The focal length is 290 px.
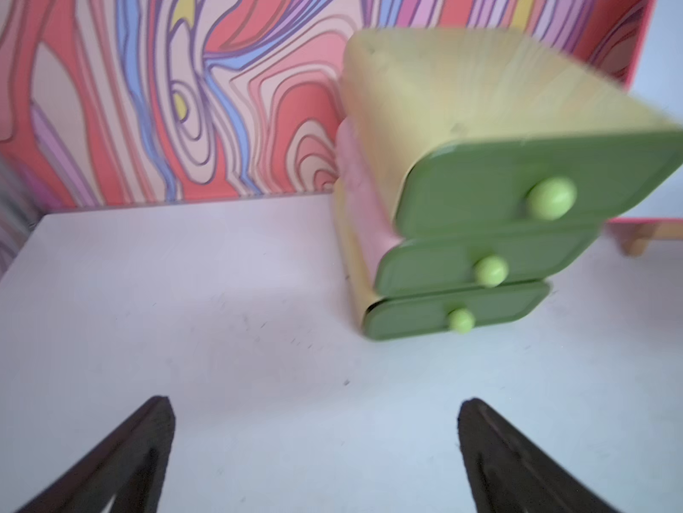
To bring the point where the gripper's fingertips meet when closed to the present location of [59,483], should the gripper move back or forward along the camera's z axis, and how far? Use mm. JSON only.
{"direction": "back", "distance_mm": 37}

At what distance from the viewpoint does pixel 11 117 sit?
0.344 metres

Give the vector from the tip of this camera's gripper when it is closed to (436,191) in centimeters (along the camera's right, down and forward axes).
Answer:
(6.6, -8.8, 9.2)

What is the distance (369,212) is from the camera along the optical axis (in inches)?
10.21

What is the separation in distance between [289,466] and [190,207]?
36.3 centimetres

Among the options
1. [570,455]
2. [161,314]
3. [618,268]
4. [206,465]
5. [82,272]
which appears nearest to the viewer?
[206,465]

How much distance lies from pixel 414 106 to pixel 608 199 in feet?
0.527

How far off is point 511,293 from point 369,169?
0.185 meters

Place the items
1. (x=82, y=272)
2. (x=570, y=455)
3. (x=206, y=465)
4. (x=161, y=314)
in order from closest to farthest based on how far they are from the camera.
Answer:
(x=206, y=465)
(x=570, y=455)
(x=161, y=314)
(x=82, y=272)

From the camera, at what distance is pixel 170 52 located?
339mm

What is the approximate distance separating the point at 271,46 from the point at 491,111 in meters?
0.305

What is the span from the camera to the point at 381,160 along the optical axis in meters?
0.210

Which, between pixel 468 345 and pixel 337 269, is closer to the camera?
pixel 468 345

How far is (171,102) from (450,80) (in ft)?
1.188

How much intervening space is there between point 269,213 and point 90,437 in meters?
0.312

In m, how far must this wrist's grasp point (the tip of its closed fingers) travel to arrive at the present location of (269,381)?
0.214

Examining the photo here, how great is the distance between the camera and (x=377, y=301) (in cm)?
28.0

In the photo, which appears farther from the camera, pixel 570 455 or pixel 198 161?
pixel 198 161

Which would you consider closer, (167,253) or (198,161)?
(167,253)

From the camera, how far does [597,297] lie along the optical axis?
1.252 ft

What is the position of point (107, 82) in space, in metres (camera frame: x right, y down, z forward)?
(-0.301, -0.209, 0.344)

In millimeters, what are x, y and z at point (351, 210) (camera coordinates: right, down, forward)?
(10, -45, 299)

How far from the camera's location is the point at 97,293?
334 millimetres

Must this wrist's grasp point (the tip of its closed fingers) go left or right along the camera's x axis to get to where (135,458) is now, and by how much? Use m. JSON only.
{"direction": "left", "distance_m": 0.049}

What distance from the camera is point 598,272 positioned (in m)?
0.407

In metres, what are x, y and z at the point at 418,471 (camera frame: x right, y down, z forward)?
(0.064, 0.172, 0.253)

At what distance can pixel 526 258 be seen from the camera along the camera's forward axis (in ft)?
0.874
